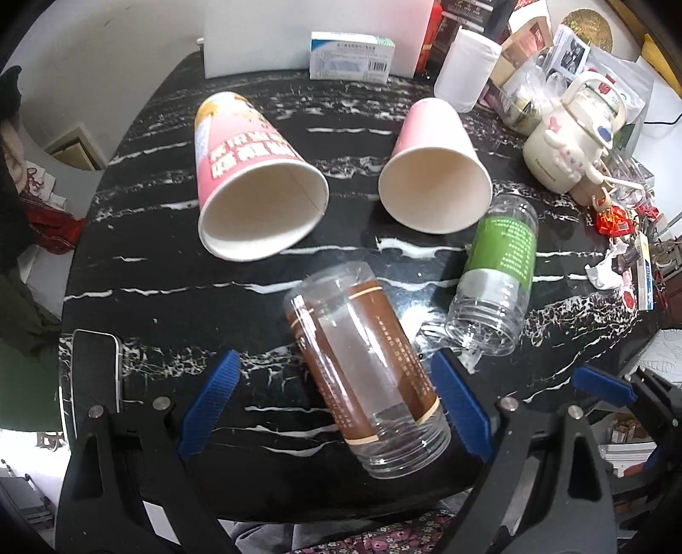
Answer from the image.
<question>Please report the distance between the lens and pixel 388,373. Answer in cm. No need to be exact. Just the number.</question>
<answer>12</answer>
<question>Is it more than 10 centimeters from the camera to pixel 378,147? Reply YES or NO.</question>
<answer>YES</answer>
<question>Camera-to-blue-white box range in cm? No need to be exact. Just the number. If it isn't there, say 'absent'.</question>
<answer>28</answer>
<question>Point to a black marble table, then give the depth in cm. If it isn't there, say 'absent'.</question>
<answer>171,273, 19 centimeters</answer>
